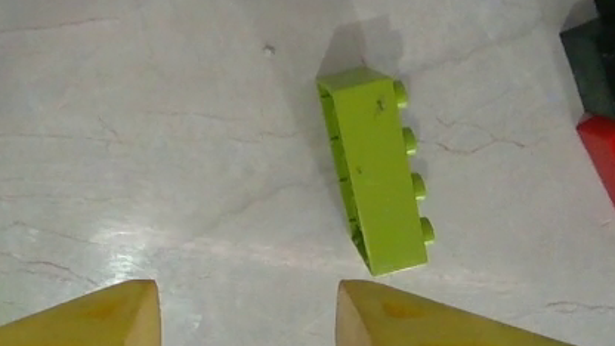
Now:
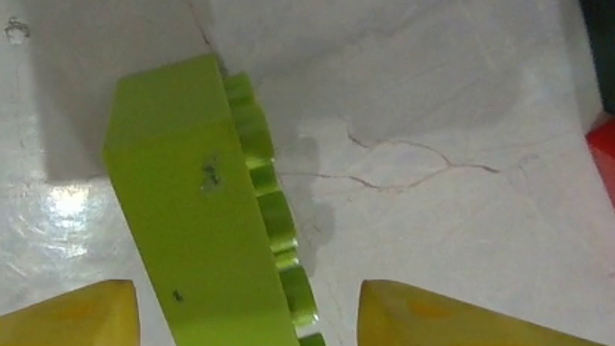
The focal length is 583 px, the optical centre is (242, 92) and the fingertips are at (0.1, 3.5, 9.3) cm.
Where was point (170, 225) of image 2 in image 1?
[358, 131]
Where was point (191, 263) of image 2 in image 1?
[367, 153]
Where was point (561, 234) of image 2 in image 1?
[567, 192]
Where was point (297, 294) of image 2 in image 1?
[417, 185]
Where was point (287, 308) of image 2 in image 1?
[412, 190]
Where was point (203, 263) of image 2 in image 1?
[373, 154]
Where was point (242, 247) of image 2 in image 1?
[393, 148]
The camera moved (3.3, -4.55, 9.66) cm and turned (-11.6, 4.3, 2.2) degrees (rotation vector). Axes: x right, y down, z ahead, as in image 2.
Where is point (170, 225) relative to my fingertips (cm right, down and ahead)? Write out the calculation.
Match in image 1: (358, 131)
Lens distortion: small
With the camera's turn undone = (358, 131) rotated by (11.6, -4.3, -2.2) degrees = (313, 9)
Disparity in y = 9 - 225 = -216 px
Pixels from centre = 9 - 92 = -83 px
Depth = (focal length · move down - pixels from centre · move ahead) / disparity = (583 · (-4.55) - (-83) · 9.66) / (-216) = (-2652.65 - (-801.78)) / (-216) = -1850.87 / (-216) = 8.6 cm
Right of the camera = (x - centre x) · depth / focal length = (170 - 242) · 8.6 / 583 = -1.1 cm
Down from the camera = (y - centre y) · depth / focal length = (225 - 92) · 8.6 / 583 = 2.0 cm
From the fingertips = (right, down, depth) - fingertips = (-1.1, 2.0, 8.6) - (0.1, 3.5, 9.3) = (-1.2, -1.5, -0.7) cm
Between the fingers? maybe
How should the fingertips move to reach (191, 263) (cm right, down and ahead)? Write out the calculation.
Match in image 1: (367, 153)
Lens distortion: small
With the camera's turn undone = (367, 153) rotated by (11.6, -4.3, -2.2) degrees = (322, 31)
Disparity in y = 31 - 263 = -232 px
Pixels from centre = 31 - 92 = -61 px
Depth = (focal length · move down - pixels from centre · move ahead) / disparity = (583 · (-4.55) - (-61) · 9.66) / (-232) = (-2652.65 - (-589.26)) / (-232) = -2063.39 / (-232) = 8.9 cm
Right of the camera = (x - centre x) · depth / focal length = (191 - 242) · 8.9 / 583 = -0.8 cm
Down from the camera = (y - centre y) · depth / focal length = (263 - 92) · 8.9 / 583 = 2.6 cm
From the fingertips = (right, down, depth) - fingertips = (-0.8, 2.6, 8.9) - (0.1, 3.5, 9.3) = (-0.9, -0.9, -0.4) cm
Between the fingers? yes
